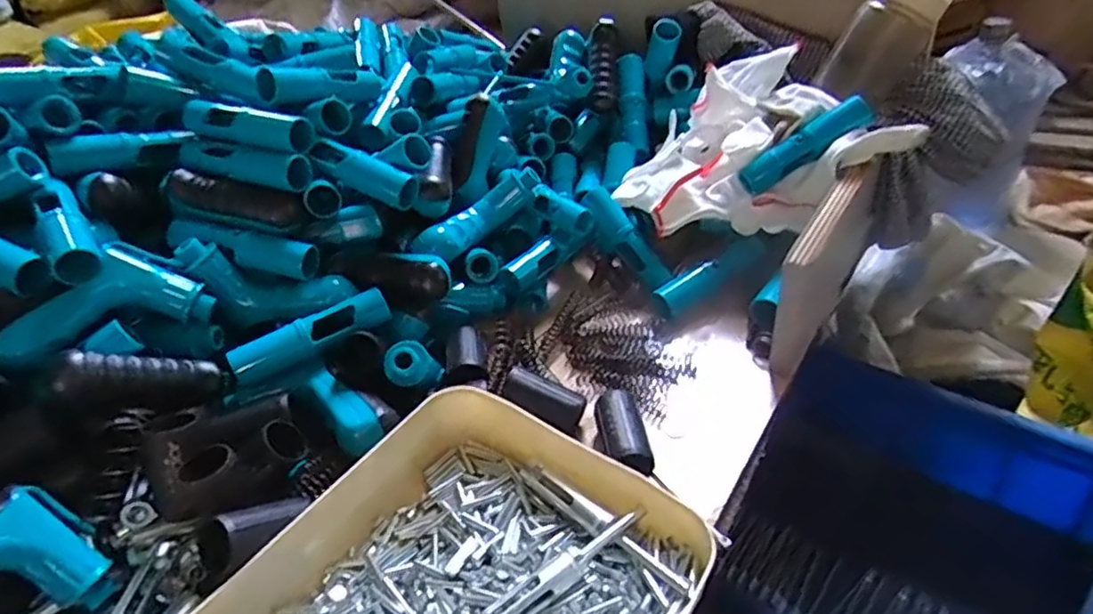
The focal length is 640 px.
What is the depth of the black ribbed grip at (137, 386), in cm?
44.1
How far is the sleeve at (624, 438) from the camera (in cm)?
45.5
